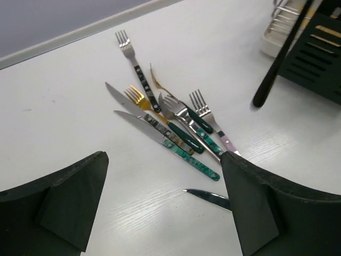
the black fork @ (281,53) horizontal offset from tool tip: right by 21.1 cm
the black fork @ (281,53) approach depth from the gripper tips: 27.4 cm
